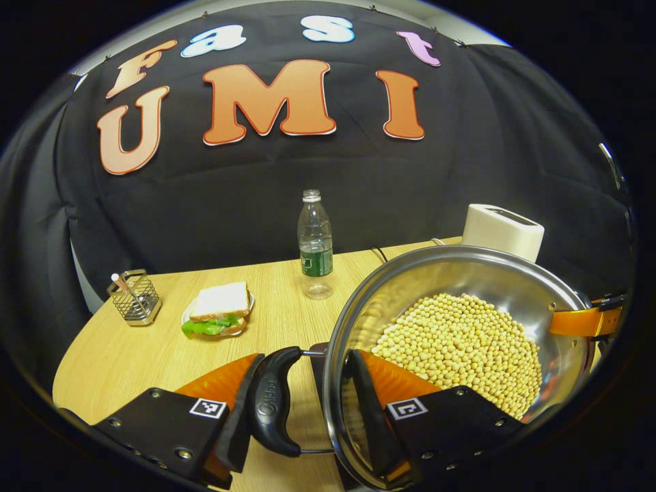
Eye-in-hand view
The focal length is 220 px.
Seen from the camera, which is farther off, the surface at (291,139) or the surface at (227,236)?
surface at (227,236)
The surface at (194,238) — depth? In inches, please. Number only.
22.4
Guess how far the surface at (440,260) is from the lens. In inches, please. Number only.
7.9
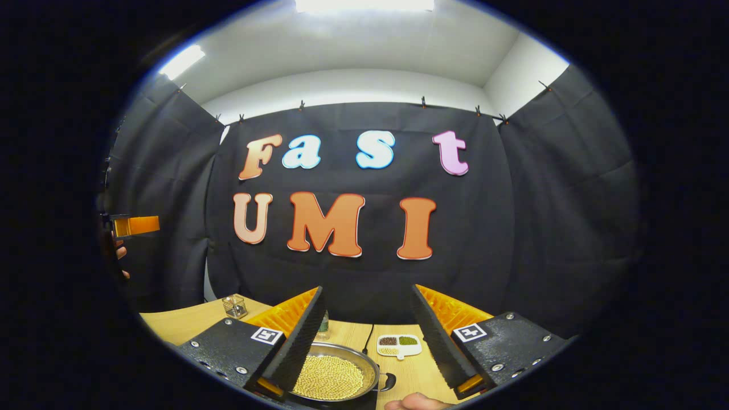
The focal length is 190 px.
The surface at (472,135) — depth? In inches, please. Number only.
28.2
Guess how far the surface at (224,160) is from the lens. In inches, please. Number only.
30.4
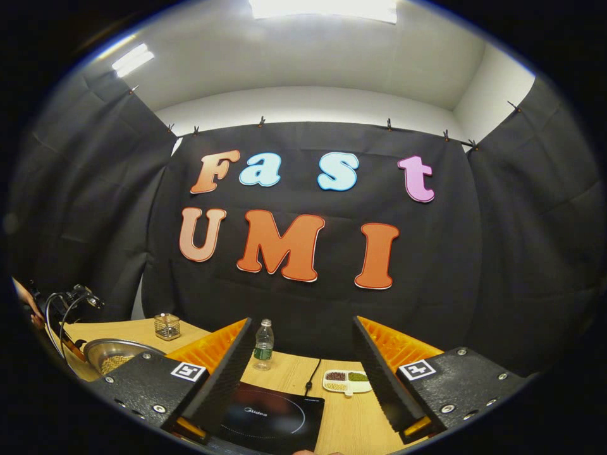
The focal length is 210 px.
The surface at (438,107) — depth? In inches, please. Number only.
59.2
Guess how far the surface at (245,280) is from the lens. In inches, please. Number only.
30.9
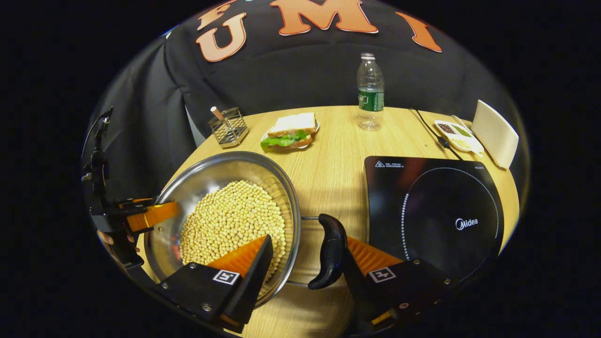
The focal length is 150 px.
The surface at (222,188) — depth? In inches, please. Number only.
9.1
Guess how far the surface at (384,139) is from the lens. In inches, please. Number only.
11.7
